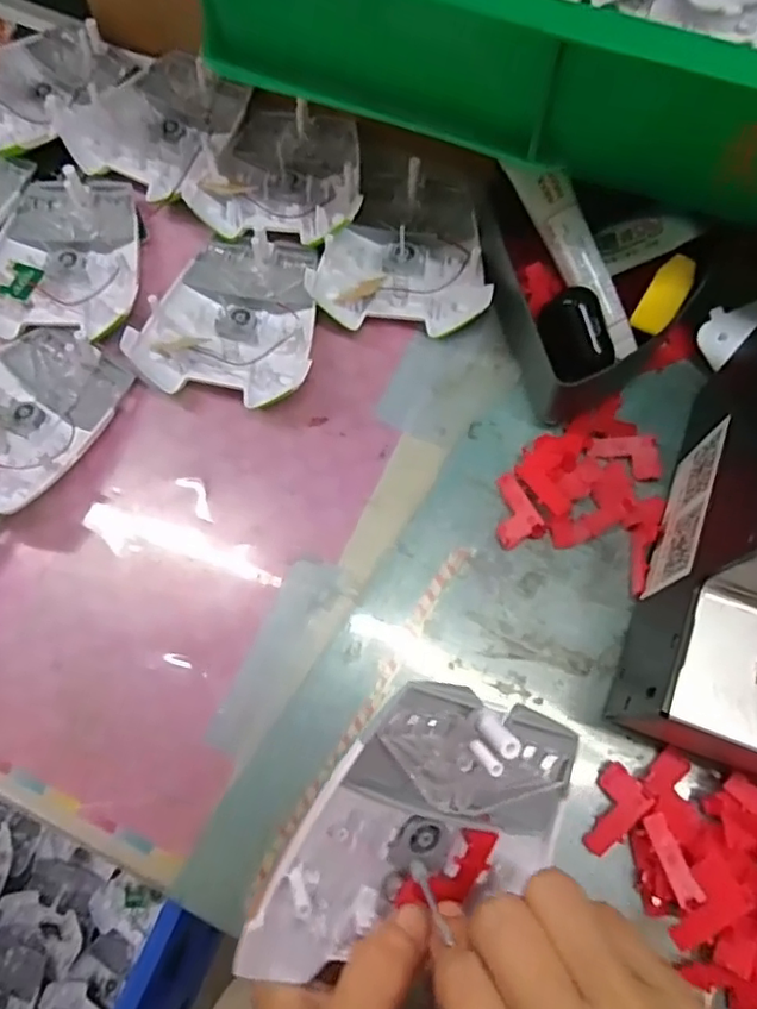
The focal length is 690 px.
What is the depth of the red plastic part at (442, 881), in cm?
23.2
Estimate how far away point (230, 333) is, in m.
0.381
